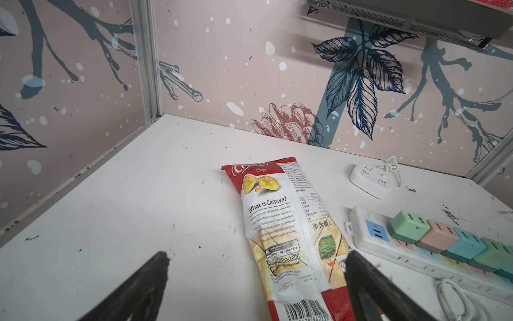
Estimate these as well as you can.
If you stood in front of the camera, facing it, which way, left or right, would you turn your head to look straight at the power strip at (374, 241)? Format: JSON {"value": "left"}
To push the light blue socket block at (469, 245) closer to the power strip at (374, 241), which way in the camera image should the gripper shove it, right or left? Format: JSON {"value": "left"}
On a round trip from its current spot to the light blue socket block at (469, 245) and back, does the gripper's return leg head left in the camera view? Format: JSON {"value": "yes"}
